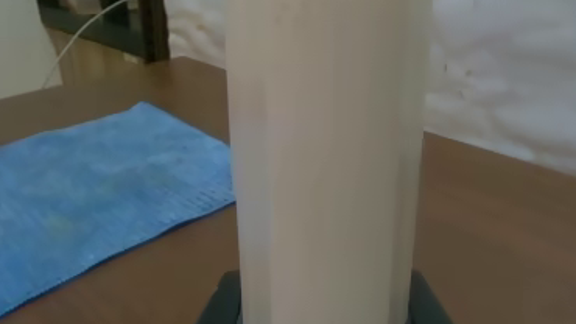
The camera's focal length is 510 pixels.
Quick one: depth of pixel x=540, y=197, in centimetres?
approx. 44.4 cm
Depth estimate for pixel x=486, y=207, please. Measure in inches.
approx. 17.1 in
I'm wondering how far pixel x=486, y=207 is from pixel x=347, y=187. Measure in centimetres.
approx. 40.8 cm
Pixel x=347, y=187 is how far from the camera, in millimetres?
approx. 64 mm
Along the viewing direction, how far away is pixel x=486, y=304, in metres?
approx. 0.336 m
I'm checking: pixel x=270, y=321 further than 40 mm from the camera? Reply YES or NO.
YES
